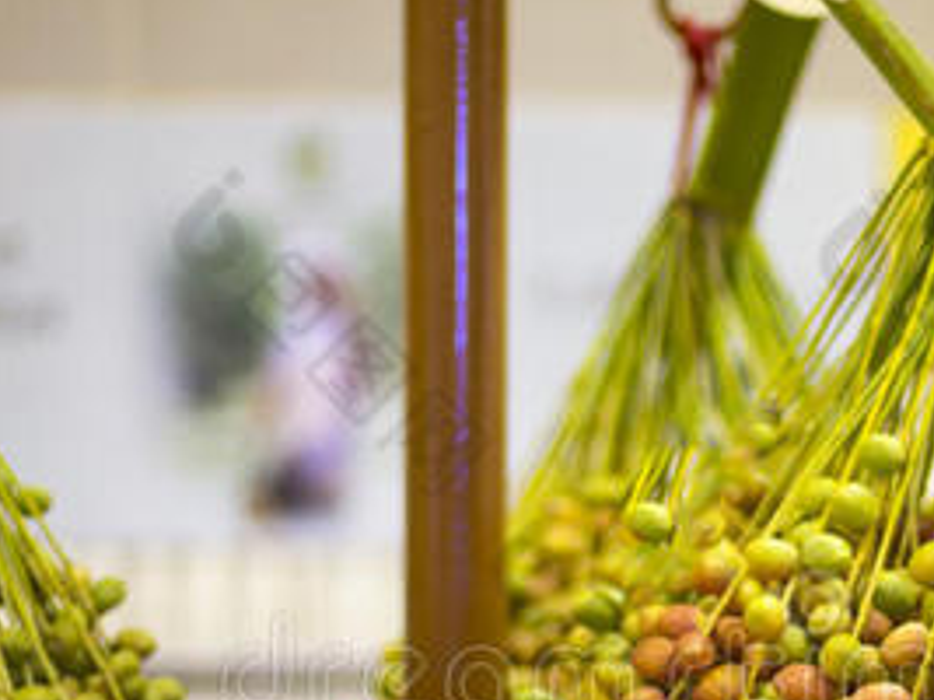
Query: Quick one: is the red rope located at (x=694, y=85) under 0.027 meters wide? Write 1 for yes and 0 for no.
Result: 1
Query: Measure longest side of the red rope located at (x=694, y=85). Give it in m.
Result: 0.10 meters
